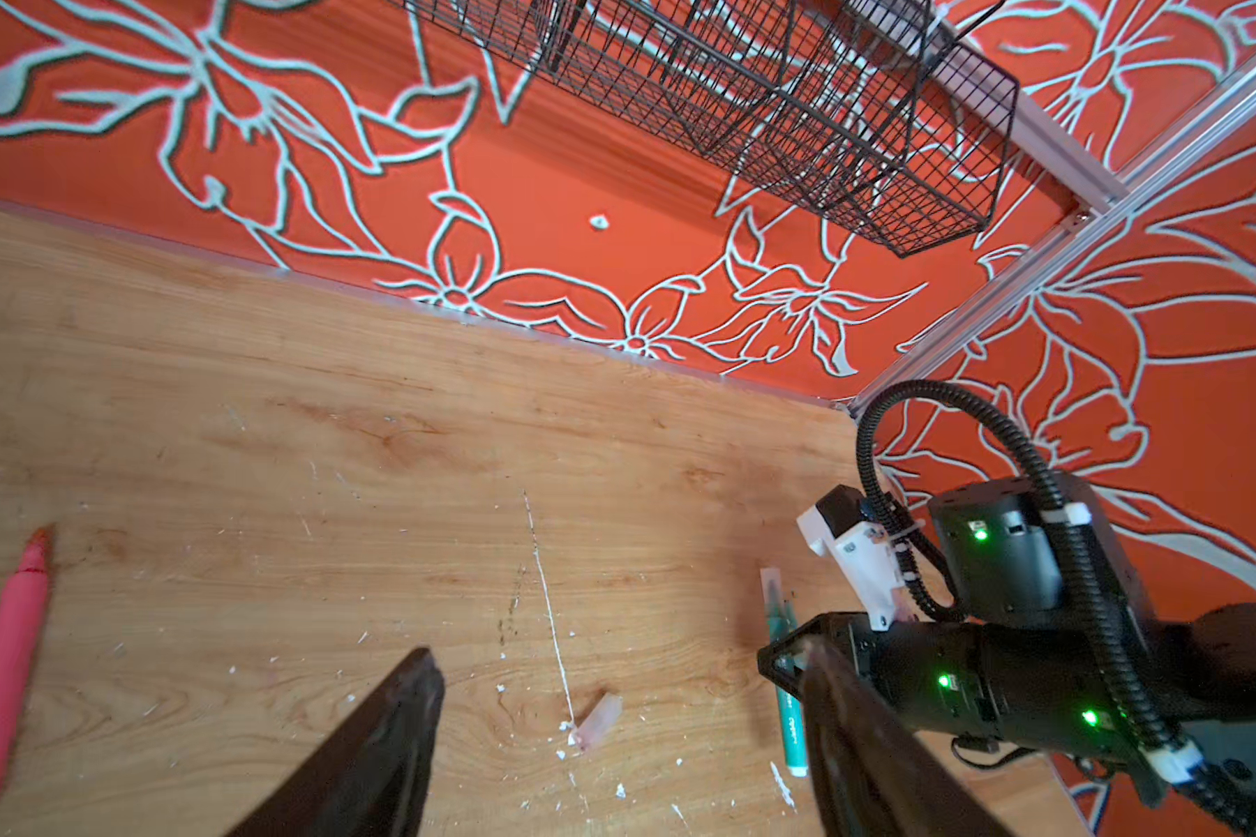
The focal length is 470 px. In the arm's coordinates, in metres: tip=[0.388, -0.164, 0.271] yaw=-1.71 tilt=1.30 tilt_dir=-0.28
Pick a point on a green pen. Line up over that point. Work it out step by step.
Green pen: pixel (781, 617)
Where the gripper would land: (402, 831)
Offset right in the picture ≈ 0.300 m
Offset up in the picture ≈ 0.155 m
Picture right, in the arm's axes = (cos(yaw), sin(yaw)) = (cos(-1.71), sin(-1.71)) = (-0.139, -0.990)
Picture up, in the arm's axes = (-sin(yaw), cos(yaw)) = (0.990, -0.139)
Move = offset right × picture right + offset up × picture up = 0.300 × (-0.139, -0.990) + 0.155 × (0.990, -0.139) = (0.112, -0.319) m
Target = tip + move = (0.388, -0.164) + (0.112, -0.319) = (0.500, -0.483) m
Distance to move = √(0.112² + (-0.319)²) = 0.338 m
Lined up to begin with (within 0.02 m)? 0.338 ≥ 0.02, so no
